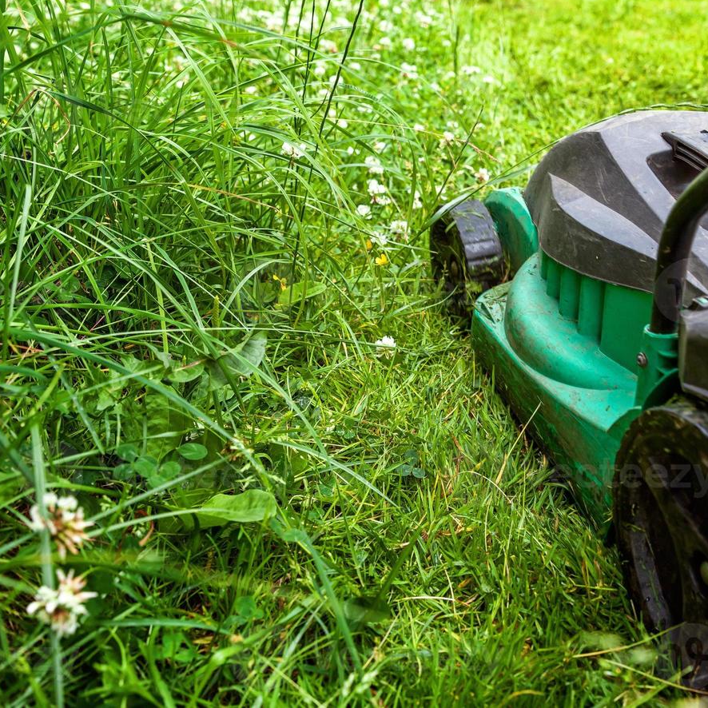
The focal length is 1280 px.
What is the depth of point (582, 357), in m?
1.036
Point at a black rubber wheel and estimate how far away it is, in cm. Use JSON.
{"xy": [467, 255], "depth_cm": 126.0}
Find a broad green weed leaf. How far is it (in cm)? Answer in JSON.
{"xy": [237, 508], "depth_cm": 89.4}
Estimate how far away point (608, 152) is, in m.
1.076
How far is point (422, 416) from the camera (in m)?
1.130
